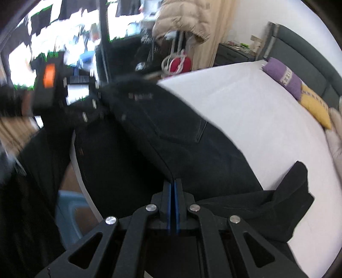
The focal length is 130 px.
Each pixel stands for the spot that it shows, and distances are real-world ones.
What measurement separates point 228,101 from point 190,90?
4.32 inches

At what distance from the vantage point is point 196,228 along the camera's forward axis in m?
0.063

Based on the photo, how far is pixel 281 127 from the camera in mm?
321

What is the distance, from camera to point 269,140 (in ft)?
0.913

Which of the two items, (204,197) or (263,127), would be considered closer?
(204,197)

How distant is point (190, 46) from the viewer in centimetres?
111.7

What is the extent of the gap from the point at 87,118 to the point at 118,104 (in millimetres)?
60

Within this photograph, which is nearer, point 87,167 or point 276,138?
point 87,167

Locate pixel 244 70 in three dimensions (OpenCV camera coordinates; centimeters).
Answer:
(36.9, -38.9, 52.0)

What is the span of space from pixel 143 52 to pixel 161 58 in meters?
0.229

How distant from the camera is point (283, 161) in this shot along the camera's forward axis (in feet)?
0.821

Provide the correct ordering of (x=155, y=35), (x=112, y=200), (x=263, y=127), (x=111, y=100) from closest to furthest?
(x=112, y=200) → (x=111, y=100) → (x=263, y=127) → (x=155, y=35)

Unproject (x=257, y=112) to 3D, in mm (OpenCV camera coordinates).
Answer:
(259, -104, 332)

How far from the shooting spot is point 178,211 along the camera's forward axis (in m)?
0.076

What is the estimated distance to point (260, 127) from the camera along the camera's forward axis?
0.975 feet

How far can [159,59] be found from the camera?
1.346m

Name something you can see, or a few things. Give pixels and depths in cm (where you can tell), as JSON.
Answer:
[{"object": "beige jacket", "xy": [183, 16]}, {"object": "blue basin", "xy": [68, 214]}, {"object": "pants", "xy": [171, 136], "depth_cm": 17.8}]

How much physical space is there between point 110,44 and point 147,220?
1363mm
